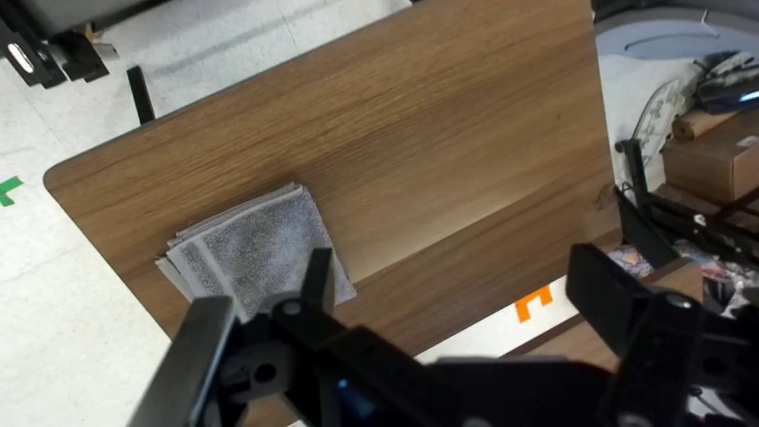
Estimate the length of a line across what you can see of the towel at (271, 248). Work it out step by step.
Real size ≈ 18.2 cm
Edges: (180, 291), (323, 225)
Size in pixels = √((323 − 180)² + (291 − 225)²) = 157 px
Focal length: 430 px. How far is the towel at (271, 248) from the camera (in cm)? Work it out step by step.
Depth = focal length × real size ÷ size in pixels = 430 × 18.2 ÷ 157 = 49.8 cm
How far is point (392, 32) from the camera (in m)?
0.469
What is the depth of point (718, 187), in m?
1.610
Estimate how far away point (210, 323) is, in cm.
10.4
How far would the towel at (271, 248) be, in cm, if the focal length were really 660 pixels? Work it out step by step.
Depth = focal length × real size ÷ size in pixels = 660 × 18.2 ÷ 157 = 76.5 cm
